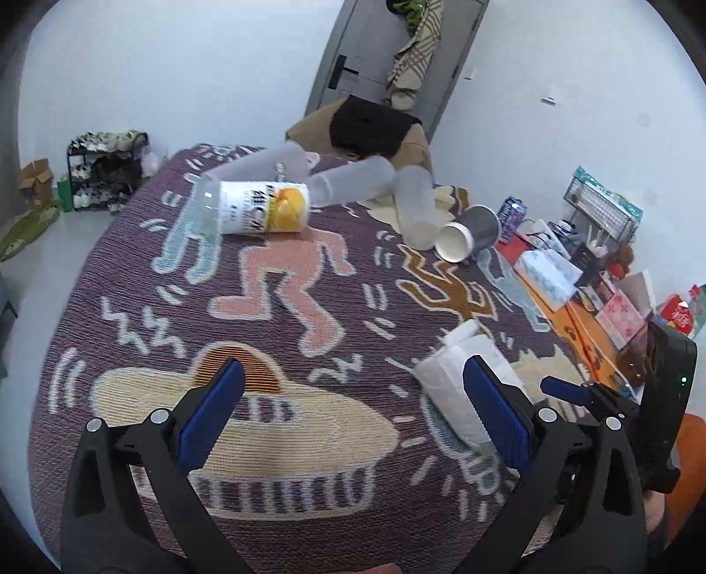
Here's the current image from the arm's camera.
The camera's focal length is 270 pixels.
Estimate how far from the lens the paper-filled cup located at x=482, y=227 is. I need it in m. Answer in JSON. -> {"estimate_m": 0.422}
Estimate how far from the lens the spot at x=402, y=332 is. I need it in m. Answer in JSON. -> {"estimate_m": 0.276}
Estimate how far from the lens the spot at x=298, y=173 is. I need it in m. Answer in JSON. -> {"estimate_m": 0.385}
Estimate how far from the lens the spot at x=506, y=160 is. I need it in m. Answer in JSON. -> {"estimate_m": 1.118}
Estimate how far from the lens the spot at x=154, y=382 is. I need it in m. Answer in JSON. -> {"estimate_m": 0.151}
